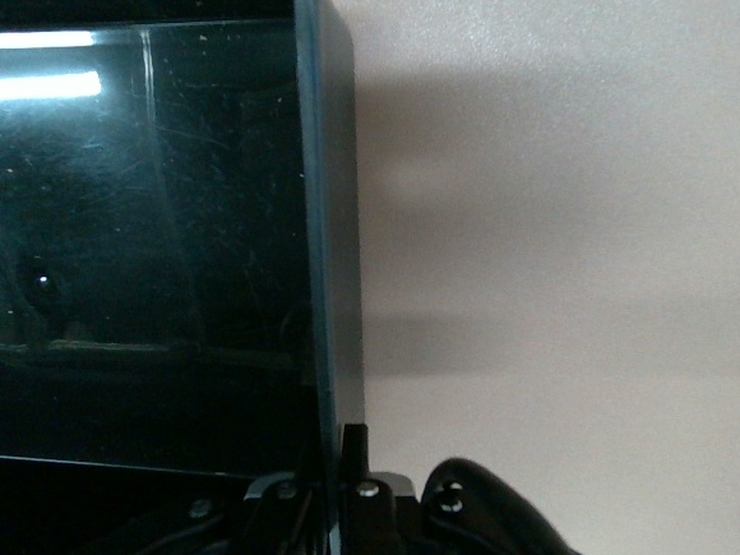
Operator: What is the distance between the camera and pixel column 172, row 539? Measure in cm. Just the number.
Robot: 10.0
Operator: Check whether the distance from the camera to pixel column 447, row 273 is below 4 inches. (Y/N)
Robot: N
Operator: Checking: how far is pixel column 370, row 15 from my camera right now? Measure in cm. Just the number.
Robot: 17.5
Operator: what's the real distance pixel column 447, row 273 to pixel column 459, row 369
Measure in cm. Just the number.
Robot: 4.8
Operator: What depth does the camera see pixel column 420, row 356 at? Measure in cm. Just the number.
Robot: 22.6
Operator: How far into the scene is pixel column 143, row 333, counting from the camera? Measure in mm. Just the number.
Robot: 243
